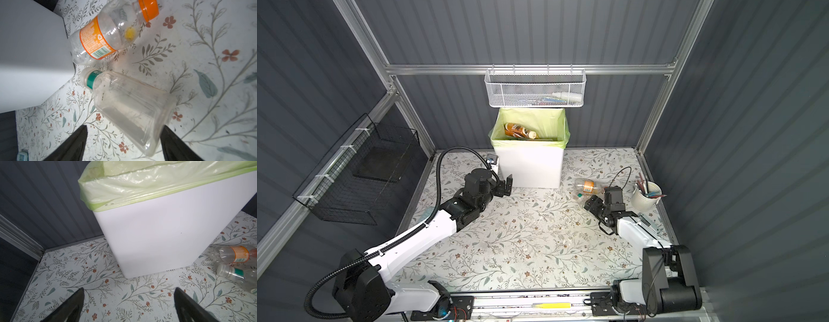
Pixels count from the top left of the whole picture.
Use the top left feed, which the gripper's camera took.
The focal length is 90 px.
- how much sideways and how much vertical for the gripper to target the orange-labelled bottle seen at x=102, y=35
Tell me briefly.
- About 2.6 cm left and 8.1 cm up.
- What is the projected distance from the fingertips to the orange-labelled bottle seen at x=102, y=35 along the approach direction? Tell me briefly.
- 7.2 cm from the fingertips.
